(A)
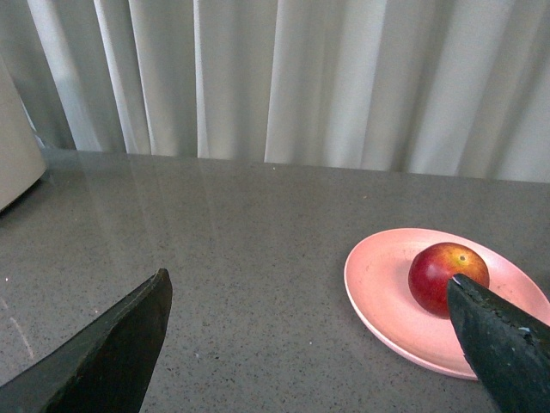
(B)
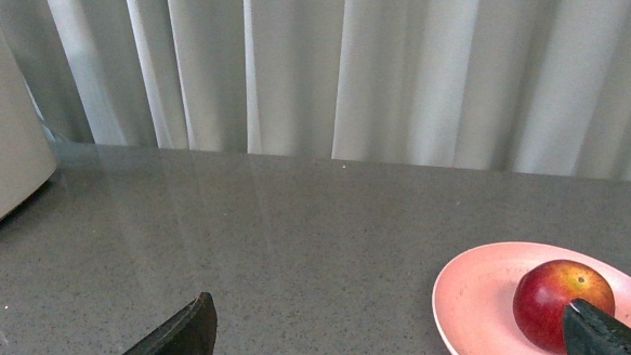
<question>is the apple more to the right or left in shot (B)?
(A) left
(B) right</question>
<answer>(B) right</answer>
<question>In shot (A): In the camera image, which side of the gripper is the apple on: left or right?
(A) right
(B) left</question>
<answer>(A) right</answer>
